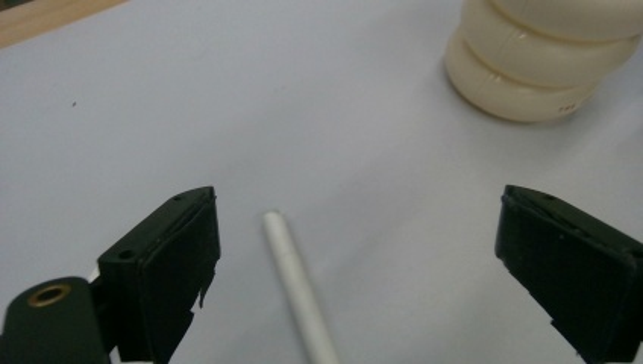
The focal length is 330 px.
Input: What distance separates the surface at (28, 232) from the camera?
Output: around 7.5 inches
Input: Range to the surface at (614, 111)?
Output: around 9.3 inches
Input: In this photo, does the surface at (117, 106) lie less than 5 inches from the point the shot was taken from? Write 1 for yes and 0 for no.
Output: 0
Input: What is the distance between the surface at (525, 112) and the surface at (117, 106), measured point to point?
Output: around 11.2 inches
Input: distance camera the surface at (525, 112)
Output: around 8.4 inches
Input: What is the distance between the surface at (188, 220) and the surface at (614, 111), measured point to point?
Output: around 11.7 inches
